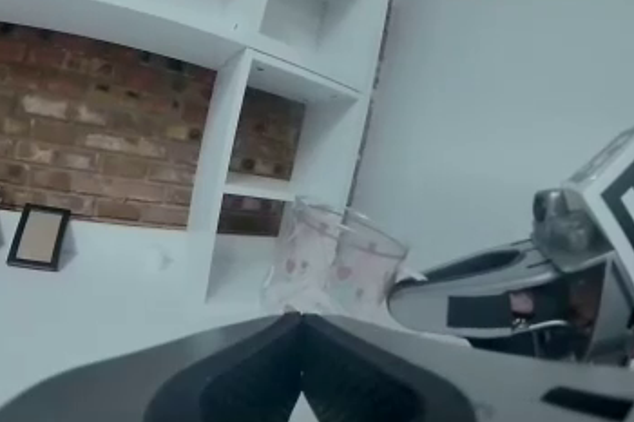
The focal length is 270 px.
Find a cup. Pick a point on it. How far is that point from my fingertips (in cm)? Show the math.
Where the fingertips would meet: pixel (319, 304), depth: about 11.0 cm
Cup: pixel (337, 256), depth: about 15.2 cm
Ahead = object depth - fingertip depth = 15.2 - 11.0 = 4.2 cm
Right of the fingertips: about 1.3 cm
Down from the fingertips: about -0.9 cm
Total distance = sqrt(ahead^2 + right^2 + down^2) = sqrt(4.2^2 + 1.3^2 + (-0.9)^2) = 4.5 cm
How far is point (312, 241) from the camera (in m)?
0.157
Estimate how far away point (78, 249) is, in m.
0.549
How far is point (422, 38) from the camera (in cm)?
87.5
